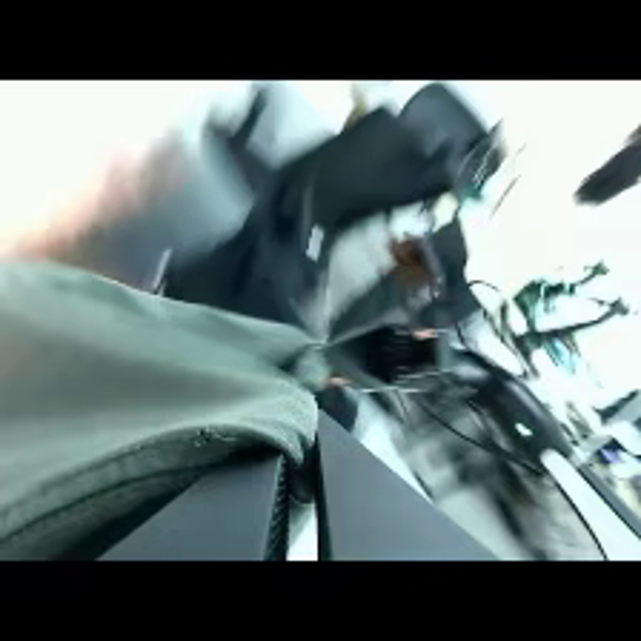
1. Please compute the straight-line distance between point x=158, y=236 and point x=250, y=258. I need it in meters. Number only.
0.137
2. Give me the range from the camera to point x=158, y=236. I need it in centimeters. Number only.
99.4
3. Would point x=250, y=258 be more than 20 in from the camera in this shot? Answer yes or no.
yes
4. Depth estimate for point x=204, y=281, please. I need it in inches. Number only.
37.2
